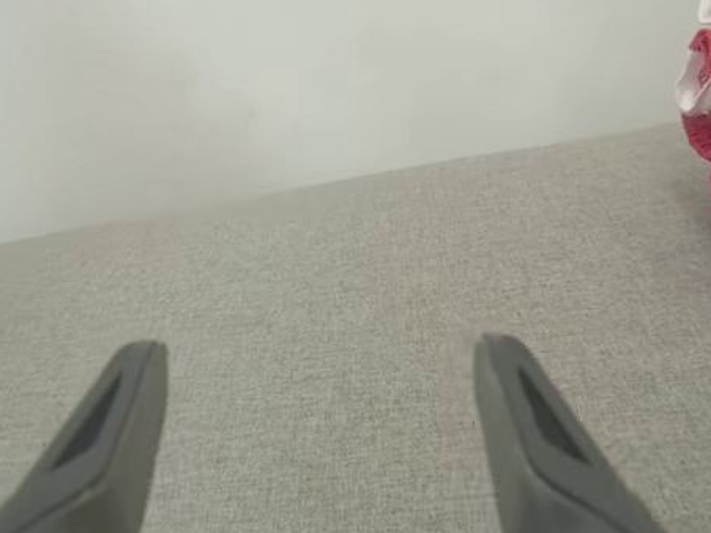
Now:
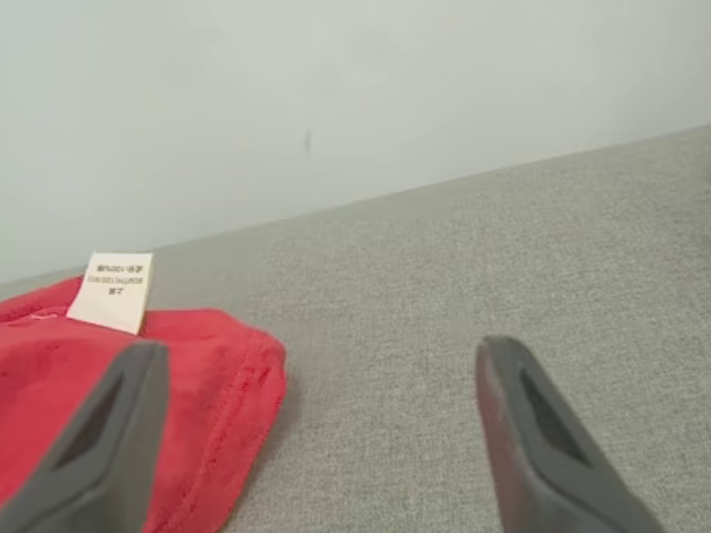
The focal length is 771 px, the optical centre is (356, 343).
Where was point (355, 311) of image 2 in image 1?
[273, 320]
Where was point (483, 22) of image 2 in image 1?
[433, 1]
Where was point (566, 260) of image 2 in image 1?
[509, 273]
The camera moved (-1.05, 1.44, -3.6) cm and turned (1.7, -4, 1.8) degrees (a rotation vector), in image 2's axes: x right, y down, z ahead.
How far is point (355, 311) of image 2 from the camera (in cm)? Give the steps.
Same point in image 1: (273, 320)
Lens distortion: small
Without the rotation = (273, 320) rotated by (-1.7, 4, -1.8) degrees = (327, 345)
Parallax in y = 345 - 311 = 34 px
Pixels from centre = 345 - 343 = 2 px
Depth = (focal length × move down - pixels from centre × move ahead) / parallax = (771 × 1.44 - 2 × (-3.6)) / 34 = (1110.24 - (-7.2)) / 34 = 1117.44 / 34 = 32.9 cm
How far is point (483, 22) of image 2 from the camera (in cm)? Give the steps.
Same point in image 1: (433, 1)
Lens distortion: small
Without the rotation = (433, 1) rotated by (-1.7, 4, -1.8) degrees = (476, 22)
Parallax in x = 476 - 483 = -7 px, too small to triangulate
Depth by eye ≈ 55.5 cm
